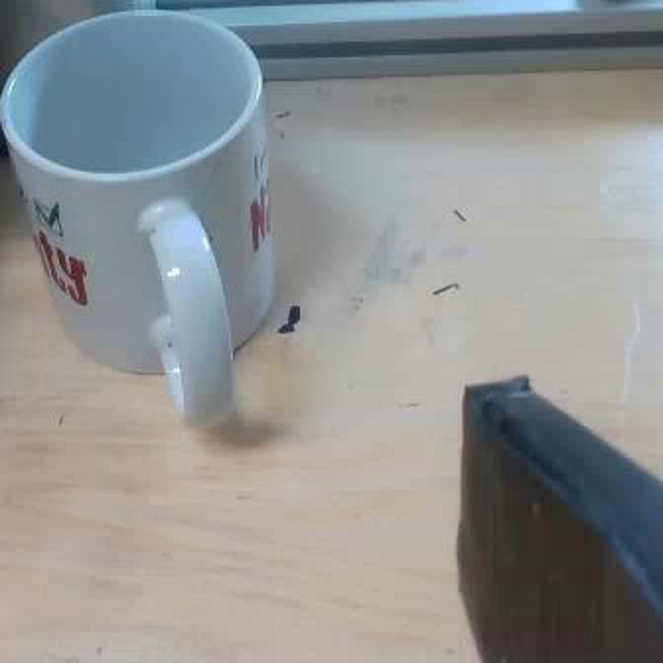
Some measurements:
Estimate depth: the wooden table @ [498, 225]. In centimeters, please. A rough figure will do.
44 centimeters
Estimate depth: the empty white mug. In centimeters, please. A rough figure will do.
35 centimeters
The empty white mug — how long is it? In centimeters, please. A rough figure will do.
12 centimeters
Is the width of the empty white mug above 9 centimeters?
No
So how far is the empty white mug @ [123, 206] from the wooden table? In centimeters, please. A rough figure will do.
16 centimeters
